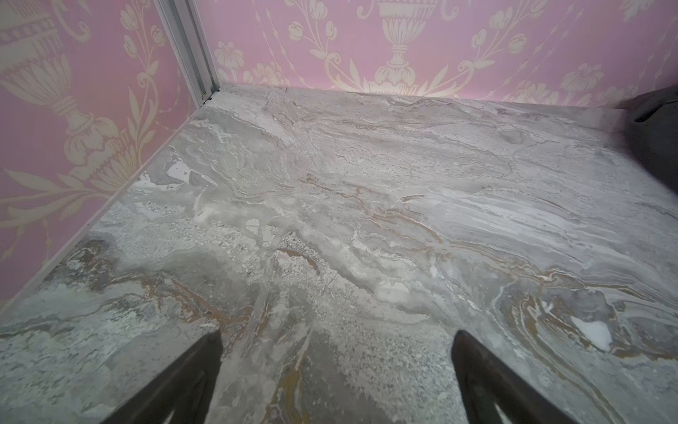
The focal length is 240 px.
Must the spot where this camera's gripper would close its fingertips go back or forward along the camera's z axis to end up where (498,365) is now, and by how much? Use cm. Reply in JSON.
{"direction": "back", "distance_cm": 2.2}

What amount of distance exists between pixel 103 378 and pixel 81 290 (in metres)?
0.067

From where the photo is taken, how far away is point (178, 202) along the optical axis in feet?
0.715

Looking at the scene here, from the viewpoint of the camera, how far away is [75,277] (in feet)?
0.558

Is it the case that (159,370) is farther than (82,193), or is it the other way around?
(82,193)

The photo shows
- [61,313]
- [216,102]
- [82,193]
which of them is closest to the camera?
[61,313]

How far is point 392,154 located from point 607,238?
0.198m

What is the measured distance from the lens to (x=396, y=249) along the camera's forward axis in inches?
7.48

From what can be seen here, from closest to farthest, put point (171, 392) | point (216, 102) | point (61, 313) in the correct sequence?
point (171, 392) → point (61, 313) → point (216, 102)

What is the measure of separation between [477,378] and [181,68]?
0.494 m

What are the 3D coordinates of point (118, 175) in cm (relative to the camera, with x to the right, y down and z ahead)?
(-27.0, -3.8, 29.3)

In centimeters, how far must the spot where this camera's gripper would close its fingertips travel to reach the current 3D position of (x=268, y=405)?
6.8

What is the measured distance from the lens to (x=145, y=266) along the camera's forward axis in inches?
6.96

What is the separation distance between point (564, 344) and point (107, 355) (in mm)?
278

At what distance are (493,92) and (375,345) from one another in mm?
420

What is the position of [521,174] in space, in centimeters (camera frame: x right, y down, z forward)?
(19.7, -3.4, 25.3)

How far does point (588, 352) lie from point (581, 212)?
130 millimetres

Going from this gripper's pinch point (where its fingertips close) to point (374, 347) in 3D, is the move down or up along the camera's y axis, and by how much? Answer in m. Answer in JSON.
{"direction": "down", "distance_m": 0.029}

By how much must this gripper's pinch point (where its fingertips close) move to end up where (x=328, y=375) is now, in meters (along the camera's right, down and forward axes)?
(-0.004, 0.038, 0.042)

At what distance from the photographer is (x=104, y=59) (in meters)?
0.266

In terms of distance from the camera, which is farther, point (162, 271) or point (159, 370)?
point (162, 271)

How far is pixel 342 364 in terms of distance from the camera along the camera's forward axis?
0.140m

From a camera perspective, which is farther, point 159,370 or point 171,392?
point 159,370

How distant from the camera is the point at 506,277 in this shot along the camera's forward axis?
177mm

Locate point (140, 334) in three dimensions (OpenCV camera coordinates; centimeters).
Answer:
(-12.2, 7.3, 14.7)

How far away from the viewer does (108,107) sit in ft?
0.900

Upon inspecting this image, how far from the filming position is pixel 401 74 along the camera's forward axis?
38.4 cm
